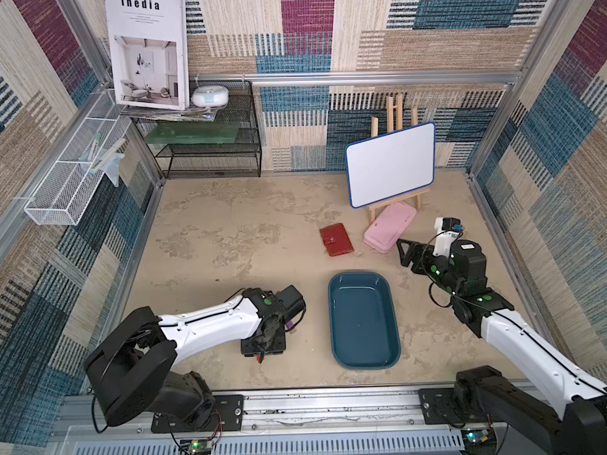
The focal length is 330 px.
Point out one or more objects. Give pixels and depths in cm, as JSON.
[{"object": "Inedia magazine", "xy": [150, 68], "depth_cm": 81.0}, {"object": "blue framed whiteboard", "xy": [396, 164], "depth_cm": 95.7}, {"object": "black wire shelf", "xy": [240, 159], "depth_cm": 121.6}, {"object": "green board on shelf", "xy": [162, 132], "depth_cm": 101.8}, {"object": "red leather wallet", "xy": [338, 241], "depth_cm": 103.1}, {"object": "white wire basket", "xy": [62, 197], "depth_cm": 71.8}]
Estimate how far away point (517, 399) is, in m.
0.57
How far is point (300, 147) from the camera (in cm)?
118.7
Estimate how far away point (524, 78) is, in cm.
95.3
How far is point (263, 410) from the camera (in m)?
0.76
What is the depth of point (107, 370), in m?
0.44
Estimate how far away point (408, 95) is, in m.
1.04
